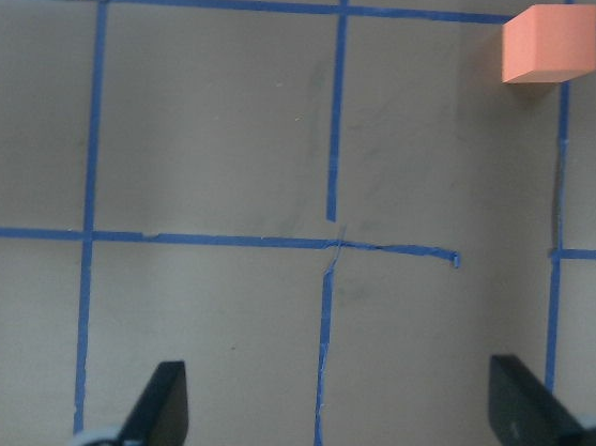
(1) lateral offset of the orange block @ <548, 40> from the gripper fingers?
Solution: Right 21.5 centimeters
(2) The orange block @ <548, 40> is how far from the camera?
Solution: 45.3 centimeters
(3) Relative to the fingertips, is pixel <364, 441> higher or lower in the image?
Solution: Lower
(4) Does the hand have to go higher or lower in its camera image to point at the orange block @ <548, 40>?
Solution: Up
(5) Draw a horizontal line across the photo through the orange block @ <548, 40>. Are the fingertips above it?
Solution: No
